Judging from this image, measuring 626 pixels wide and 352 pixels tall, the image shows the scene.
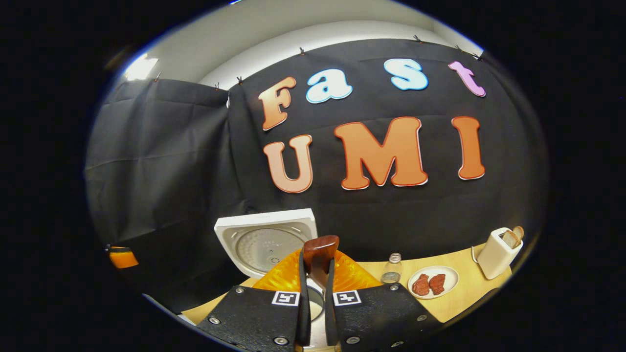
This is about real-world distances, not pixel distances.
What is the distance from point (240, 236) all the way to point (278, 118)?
71.3cm

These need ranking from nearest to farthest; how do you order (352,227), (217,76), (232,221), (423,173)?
(232,221) → (423,173) → (352,227) → (217,76)

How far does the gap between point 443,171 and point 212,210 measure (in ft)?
3.855

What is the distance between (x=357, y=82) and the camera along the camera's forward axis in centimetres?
57.6

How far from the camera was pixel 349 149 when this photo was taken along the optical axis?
2.083ft

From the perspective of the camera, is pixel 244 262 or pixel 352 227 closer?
pixel 244 262

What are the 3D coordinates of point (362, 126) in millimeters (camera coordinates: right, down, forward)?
(196, -250, 595)

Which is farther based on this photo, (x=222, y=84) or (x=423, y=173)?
(x=222, y=84)

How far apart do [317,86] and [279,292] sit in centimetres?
85.2

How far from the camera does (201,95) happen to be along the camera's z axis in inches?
28.47

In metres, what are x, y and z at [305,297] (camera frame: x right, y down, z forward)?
(-0.005, 0.072, 0.062)

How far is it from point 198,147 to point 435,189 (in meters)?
1.239

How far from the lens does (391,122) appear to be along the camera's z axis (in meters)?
0.544

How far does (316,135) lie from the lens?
0.697 m

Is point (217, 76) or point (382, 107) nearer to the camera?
point (382, 107)

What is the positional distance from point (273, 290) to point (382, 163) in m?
0.617

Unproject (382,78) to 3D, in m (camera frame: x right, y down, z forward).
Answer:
(0.306, -0.520, 0.521)

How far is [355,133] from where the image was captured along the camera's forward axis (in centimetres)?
61.3

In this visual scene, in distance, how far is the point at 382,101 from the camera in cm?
54.7

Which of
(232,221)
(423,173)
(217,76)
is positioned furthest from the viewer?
(217,76)

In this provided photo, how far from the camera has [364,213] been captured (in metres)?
0.653

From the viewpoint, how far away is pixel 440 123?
0.453m

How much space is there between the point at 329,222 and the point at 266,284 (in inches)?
27.21
